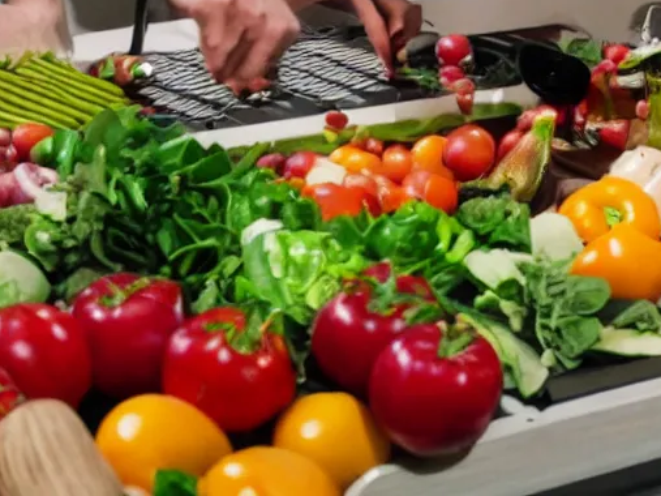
The red tomato at (230, 370) is approximately 0.3 ft in width.
Looking at the red tomato at (230, 370) and the orange bell pepper at (612, 209), the one further back is the orange bell pepper.
